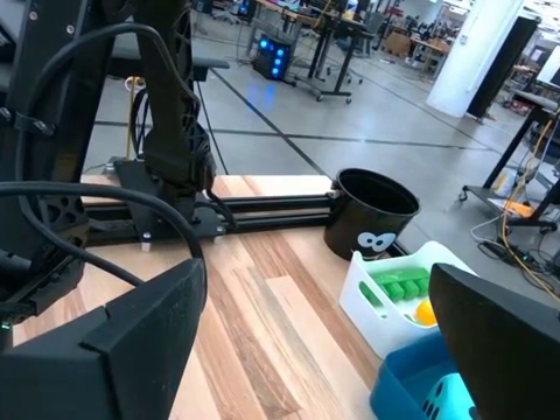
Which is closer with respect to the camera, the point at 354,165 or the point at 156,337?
the point at 156,337

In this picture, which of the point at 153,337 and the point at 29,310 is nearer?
the point at 153,337

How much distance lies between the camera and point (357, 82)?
6.159 meters

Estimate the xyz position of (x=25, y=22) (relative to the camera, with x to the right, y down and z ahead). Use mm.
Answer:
(-150, -110, 222)

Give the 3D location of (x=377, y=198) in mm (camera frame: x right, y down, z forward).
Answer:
(177, -20, 689)

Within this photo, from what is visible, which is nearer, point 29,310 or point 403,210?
point 29,310

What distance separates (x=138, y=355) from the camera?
6.8cm

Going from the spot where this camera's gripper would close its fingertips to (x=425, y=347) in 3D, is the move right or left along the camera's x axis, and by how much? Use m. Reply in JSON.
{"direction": "right", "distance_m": 0.160}

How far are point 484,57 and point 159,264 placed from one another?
19.659 feet

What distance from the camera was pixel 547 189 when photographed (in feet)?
10.902

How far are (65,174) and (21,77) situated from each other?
62 mm

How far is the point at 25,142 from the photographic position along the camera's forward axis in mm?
234

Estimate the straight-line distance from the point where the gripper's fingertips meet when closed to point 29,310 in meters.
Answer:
0.209

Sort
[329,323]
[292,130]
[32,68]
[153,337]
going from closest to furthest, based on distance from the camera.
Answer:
1. [153,337]
2. [32,68]
3. [329,323]
4. [292,130]

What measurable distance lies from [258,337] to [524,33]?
628.6cm

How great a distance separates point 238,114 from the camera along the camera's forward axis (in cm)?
373.3

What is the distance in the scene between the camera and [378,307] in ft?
1.622

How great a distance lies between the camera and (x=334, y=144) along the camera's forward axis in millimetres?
3783

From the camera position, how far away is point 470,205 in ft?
11.215

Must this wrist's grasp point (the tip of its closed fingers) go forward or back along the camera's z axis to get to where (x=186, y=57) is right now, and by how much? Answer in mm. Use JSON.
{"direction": "forward", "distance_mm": 260}

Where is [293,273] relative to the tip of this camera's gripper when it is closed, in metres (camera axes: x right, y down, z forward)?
(0.009, 0.077, 0.464)

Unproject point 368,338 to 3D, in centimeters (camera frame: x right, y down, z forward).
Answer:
(11.6, 16.9, 49.6)

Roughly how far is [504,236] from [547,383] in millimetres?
3310

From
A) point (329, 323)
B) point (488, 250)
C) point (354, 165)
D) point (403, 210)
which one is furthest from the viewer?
point (354, 165)

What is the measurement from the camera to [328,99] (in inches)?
202.99

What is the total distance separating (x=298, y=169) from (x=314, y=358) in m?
2.650

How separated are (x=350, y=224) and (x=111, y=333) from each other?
1.845 feet
